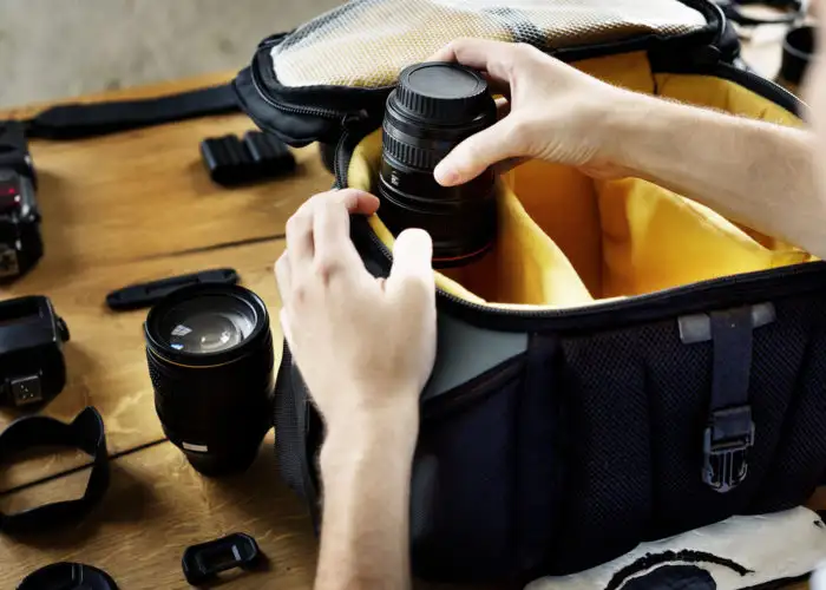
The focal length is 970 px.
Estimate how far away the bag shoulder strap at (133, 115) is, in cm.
106.4
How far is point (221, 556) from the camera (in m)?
0.660
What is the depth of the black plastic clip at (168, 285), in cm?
86.1
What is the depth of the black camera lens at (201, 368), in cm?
67.7
